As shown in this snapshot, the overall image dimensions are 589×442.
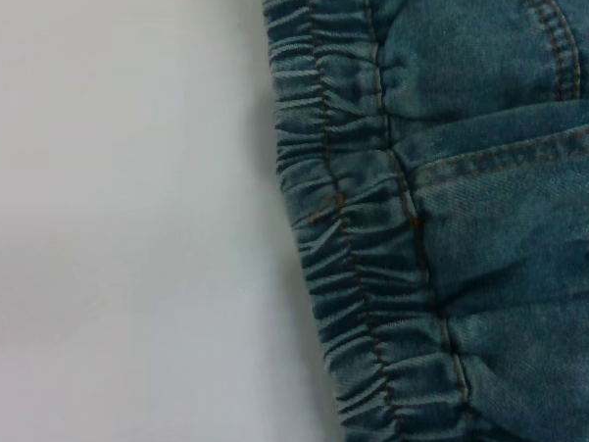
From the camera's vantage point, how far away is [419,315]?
202mm

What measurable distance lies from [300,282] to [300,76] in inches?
3.14

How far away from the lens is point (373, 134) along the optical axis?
0.224 m

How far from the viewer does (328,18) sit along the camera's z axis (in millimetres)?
236

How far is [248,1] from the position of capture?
25.2cm

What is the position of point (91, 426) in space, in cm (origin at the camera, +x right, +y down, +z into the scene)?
(-7.2, 7.3, 21.3)

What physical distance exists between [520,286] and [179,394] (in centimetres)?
12.3

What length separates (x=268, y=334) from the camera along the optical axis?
0.712 ft

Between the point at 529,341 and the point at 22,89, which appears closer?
the point at 529,341

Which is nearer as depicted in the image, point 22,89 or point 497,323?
point 497,323

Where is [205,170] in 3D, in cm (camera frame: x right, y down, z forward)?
(-3.5, -2.0, 23.5)

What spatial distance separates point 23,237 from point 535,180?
0.620 feet

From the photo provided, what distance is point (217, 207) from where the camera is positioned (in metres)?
0.231

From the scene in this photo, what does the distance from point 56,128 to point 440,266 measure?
0.160 metres

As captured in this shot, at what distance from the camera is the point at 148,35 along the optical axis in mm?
251

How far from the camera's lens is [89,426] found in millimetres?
213

